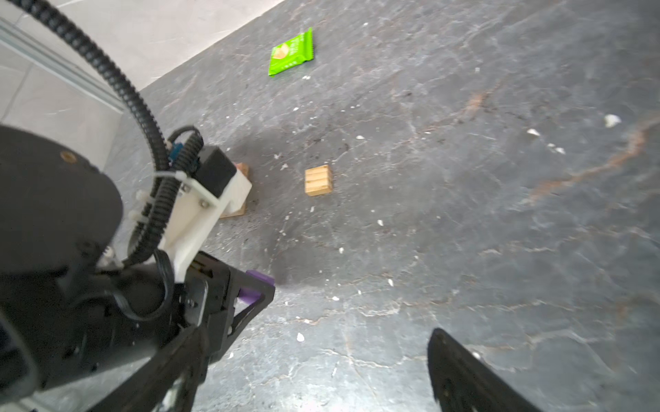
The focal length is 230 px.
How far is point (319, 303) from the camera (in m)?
0.248
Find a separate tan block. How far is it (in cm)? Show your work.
Location: (319, 175)
Opposite edges: (305, 182), (332, 178)
Size in pixels = sqrt((332 - 305)^2 + (182 - 178)^2) = 27 px
Physical size: about 3.4 cm
Distance from the camera = focal length * physical size / size in pixels = 230 * 3.4 / 27 = 29.0 cm
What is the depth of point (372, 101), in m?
0.291
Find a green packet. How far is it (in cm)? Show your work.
Location: (294, 52)
Opposite edges: (269, 65), (312, 42)
Size in pixels = sqrt((312 - 269)^2 + (65 - 42)^2) = 49 px
Physical size: about 7.9 cm
Distance from the camera = focal length * physical size / size in pixels = 230 * 7.9 / 49 = 37.1 cm
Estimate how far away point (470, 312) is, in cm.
18.8
